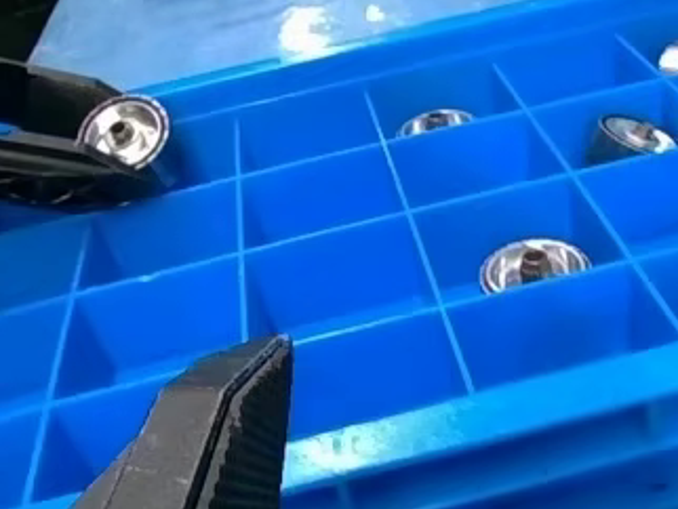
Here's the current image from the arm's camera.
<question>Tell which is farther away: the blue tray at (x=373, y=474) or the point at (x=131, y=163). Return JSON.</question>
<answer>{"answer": "point at (x=131, y=163)"}</answer>
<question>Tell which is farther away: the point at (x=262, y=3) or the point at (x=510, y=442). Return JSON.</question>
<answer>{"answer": "point at (x=262, y=3)"}</answer>
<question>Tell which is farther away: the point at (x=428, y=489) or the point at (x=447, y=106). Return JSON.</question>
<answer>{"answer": "point at (x=447, y=106)"}</answer>
